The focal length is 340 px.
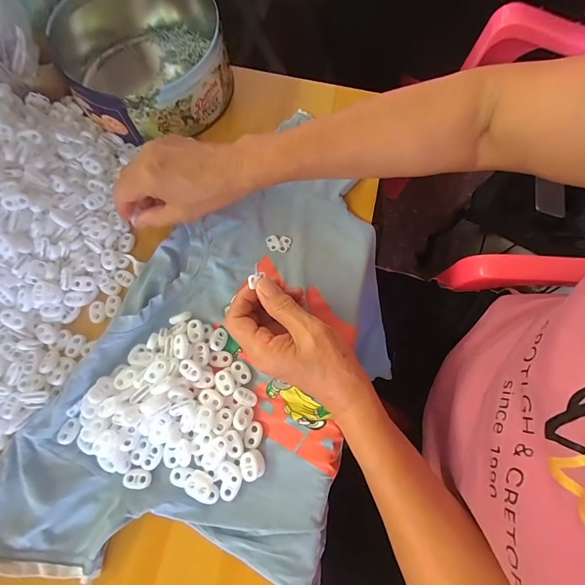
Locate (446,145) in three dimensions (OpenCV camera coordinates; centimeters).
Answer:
(13.3, -12.8, 30.0)

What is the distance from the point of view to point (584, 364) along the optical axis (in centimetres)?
19.5

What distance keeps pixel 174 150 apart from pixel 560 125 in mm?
299

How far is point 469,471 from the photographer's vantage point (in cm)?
28.1

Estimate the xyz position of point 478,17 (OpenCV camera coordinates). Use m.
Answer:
(0.367, -0.542, 0.681)

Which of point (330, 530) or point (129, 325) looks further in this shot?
point (330, 530)

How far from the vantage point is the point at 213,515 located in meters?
0.286

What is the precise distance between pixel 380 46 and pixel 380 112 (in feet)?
2.153

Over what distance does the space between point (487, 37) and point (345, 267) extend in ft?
1.666

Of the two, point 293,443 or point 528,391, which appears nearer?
point 528,391

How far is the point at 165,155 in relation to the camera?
0.997 feet

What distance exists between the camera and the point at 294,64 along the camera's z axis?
0.870 metres

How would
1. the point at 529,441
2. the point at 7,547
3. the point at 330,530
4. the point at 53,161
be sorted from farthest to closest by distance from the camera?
the point at 330,530
the point at 53,161
the point at 7,547
the point at 529,441

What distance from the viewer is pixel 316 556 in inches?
11.23

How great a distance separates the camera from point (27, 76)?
37.4cm

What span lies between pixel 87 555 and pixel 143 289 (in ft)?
0.723

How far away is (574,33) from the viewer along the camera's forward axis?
0.546m

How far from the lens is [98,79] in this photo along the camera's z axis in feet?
1.450

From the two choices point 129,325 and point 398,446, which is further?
point 129,325

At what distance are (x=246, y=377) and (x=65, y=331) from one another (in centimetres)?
18.2

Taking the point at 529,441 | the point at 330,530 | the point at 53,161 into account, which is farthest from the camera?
the point at 330,530

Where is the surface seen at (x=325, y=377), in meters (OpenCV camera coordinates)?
(0.026, 0.067, 0.271)

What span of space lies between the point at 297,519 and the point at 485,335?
0.880ft
